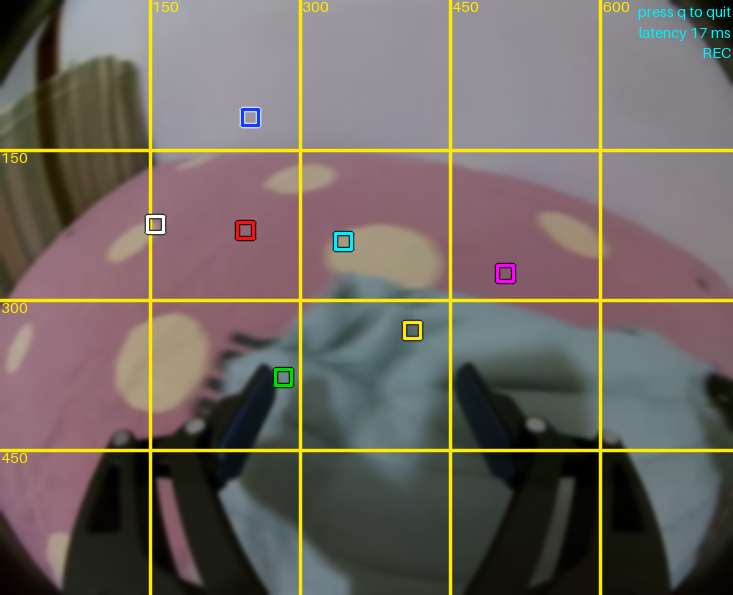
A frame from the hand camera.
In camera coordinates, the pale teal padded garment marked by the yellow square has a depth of 18.8 cm.
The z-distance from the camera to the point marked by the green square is 16.8 cm.
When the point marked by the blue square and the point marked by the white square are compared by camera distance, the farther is the point marked by the blue square.
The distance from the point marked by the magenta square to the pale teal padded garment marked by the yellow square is 13.4 cm.
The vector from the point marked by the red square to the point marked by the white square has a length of 19.6 cm.
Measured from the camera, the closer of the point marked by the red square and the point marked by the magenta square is the point marked by the magenta square.
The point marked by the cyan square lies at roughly 28.8 cm from the camera.
